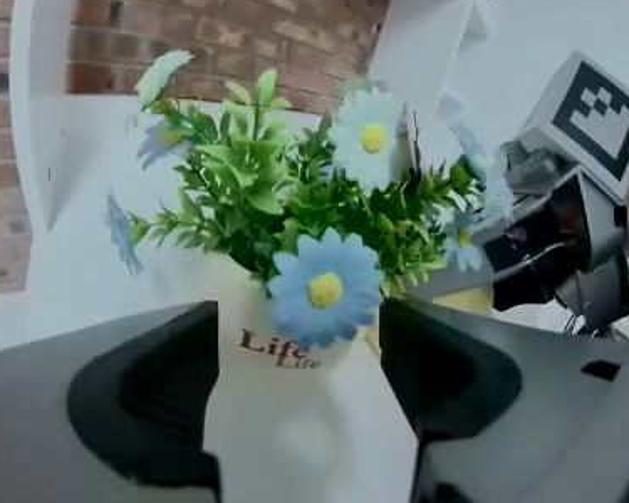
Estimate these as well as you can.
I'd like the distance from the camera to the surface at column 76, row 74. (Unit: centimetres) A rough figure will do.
25 centimetres

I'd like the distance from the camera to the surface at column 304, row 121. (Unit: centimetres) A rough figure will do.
57 centimetres

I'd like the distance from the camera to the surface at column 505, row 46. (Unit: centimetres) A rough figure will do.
51 centimetres

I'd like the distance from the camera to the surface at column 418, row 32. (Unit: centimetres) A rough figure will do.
46 centimetres

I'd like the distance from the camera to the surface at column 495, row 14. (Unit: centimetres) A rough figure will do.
47 centimetres

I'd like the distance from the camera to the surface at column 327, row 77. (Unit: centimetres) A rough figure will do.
61 centimetres

